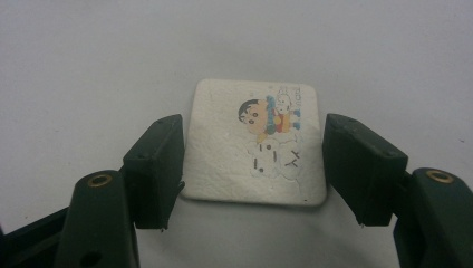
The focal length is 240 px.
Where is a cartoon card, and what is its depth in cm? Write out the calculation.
Location: (256, 146)
Opposite edges: (187, 138), (321, 146)
Apparent size = √((321 - 187)² + (146 - 138)²) = 134 px
True size ≈ 5.1 cm
Distance from the camera = focal length × true size / apparent size = 240 × 5.1 / 134 = 9.1 cm
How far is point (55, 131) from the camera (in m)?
0.110
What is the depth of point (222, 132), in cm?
9.5
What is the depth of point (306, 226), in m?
0.093
